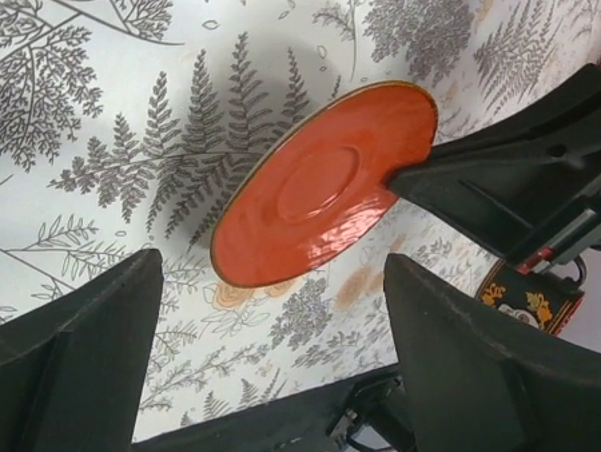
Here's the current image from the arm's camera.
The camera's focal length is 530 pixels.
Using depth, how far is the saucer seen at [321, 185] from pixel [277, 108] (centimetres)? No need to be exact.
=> 4 cm
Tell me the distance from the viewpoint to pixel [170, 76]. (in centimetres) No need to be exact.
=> 18 cm
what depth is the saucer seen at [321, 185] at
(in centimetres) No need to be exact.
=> 24 cm
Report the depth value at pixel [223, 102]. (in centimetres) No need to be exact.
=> 21 cm
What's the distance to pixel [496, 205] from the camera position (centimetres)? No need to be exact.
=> 28 cm
